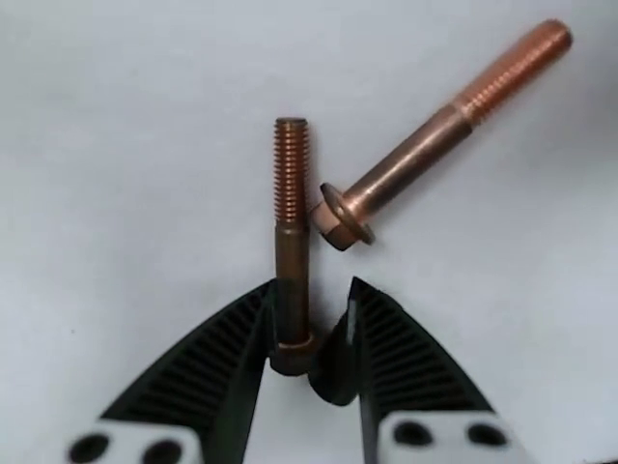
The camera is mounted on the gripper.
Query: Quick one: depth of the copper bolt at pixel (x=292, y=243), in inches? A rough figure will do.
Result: 5 inches
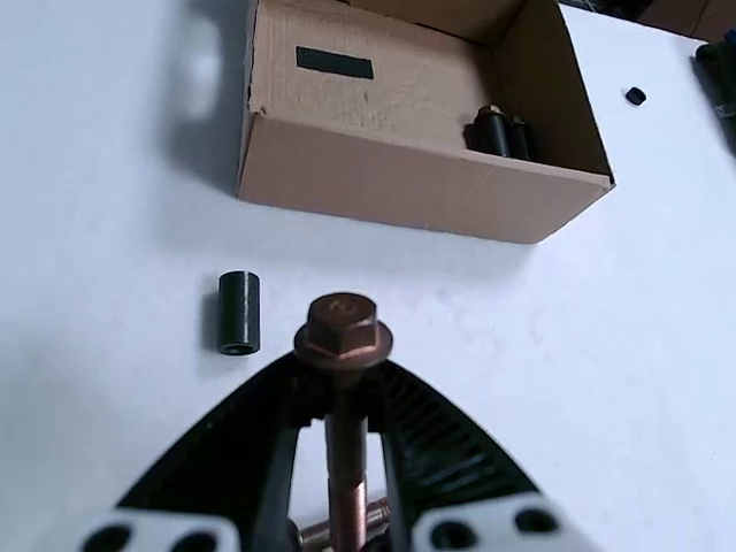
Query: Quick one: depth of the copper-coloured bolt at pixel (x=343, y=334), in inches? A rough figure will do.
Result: 4 inches
